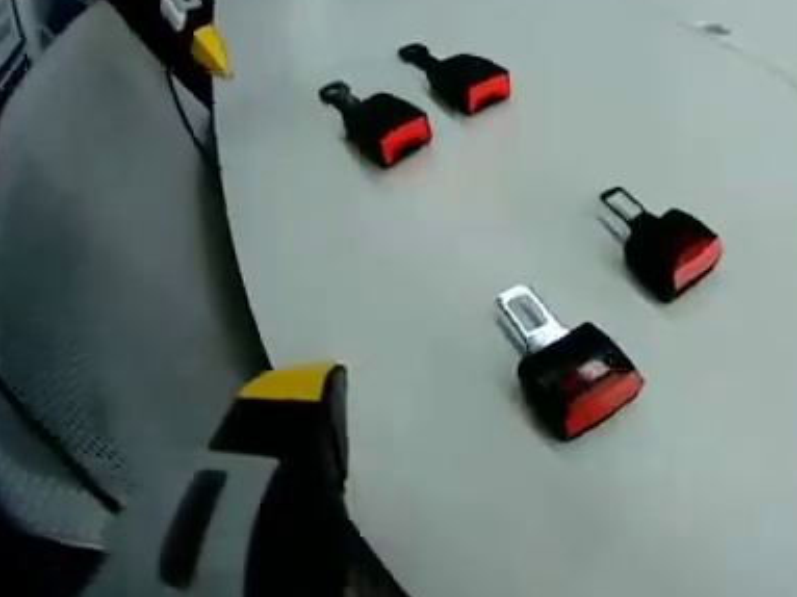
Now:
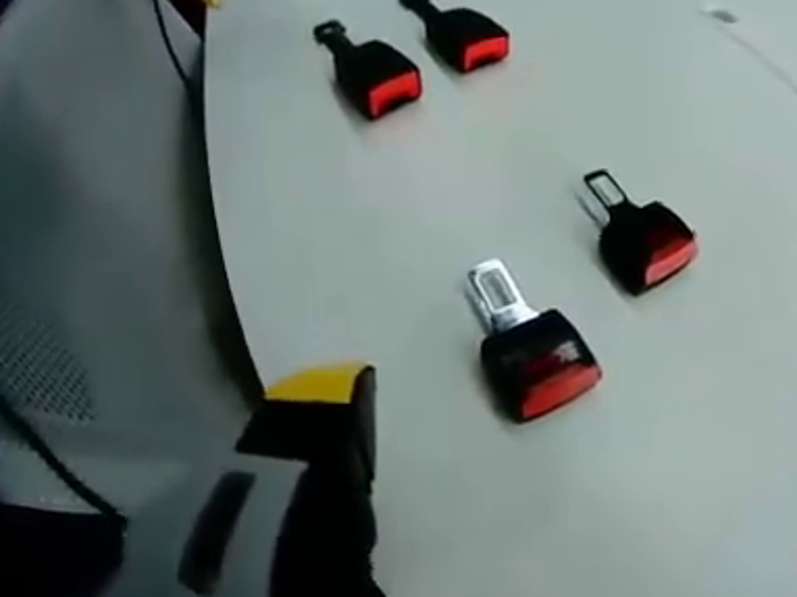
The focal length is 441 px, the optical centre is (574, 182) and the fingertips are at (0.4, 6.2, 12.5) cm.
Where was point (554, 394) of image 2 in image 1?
[596, 408]
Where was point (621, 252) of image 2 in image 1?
[646, 262]
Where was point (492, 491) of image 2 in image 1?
[542, 513]
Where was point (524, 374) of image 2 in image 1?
[564, 392]
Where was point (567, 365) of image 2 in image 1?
[604, 377]
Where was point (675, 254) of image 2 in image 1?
[700, 256]
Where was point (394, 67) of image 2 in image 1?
[402, 115]
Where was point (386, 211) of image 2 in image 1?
[408, 251]
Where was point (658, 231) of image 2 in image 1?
[681, 237]
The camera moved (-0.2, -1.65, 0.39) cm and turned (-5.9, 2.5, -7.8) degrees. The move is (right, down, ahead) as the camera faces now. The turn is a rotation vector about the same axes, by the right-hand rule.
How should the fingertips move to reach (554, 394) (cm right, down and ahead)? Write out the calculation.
Same point in image 1: (596, 408)
Lens distortion: significant, but it mostly cancels in the depth
Without the rotation = (596, 408) rotated by (5.9, -2.5, 7.8) degrees = (550, 353)
Parallax in y = 353 - 394 = -41 px
Pixels from centre = 353 - 182 = 171 px
Depth = (focal length * move down - pixels from centre * move ahead) / parallax = (441 * (-1.65) - 171 * 0.39) / (-41) = (-727.65 - 66.69) / (-41) = -794.34 / (-41) = 19.4 cm
Right of the camera ~ -1.0 cm
Down from the camera ~ 10.2 cm
From the fingertips = (right, down, depth) - fingertips = (-1.0, 10.2, 19.4) - (0.4, 6.2, 12.5) = (-1.4, 4.0, 6.9) cm
Would closing now pinch that exact spot? no
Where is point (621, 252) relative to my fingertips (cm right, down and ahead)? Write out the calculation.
Same point in image 1: (646, 262)
Lens distortion: small
Without the rotation = (646, 262) rotated by (5.9, -2.5, 7.8) degrees = (617, 223)
Parallax in y = 223 - 252 = -29 px
Pixels from centre = 223 - 182 = 41 px
Depth = (focal length * move down - pixels from centre * move ahead) / parallax = (441 * (-1.65) - 41 * 0.39) / (-29) = (-727.65 - 15.99) / (-29) = -743.64 / (-29) = 25.6 cm
Right of the camera = (x - centre x) * depth / focal length = (621 - 574) * 25.6 / 441 = 2.7 cm
Down from the camera = (y - centre y) * depth / focal length = (252 - 182) * 25.6 / 441 = 4.1 cm
From the fingertips = (right, down, depth) - fingertips = (2.7, 4.1, 25.6) - (0.4, 6.2, 12.5) = (2.3, -2.1, 13.1) cm
Would closing now pinch that exact spot? no
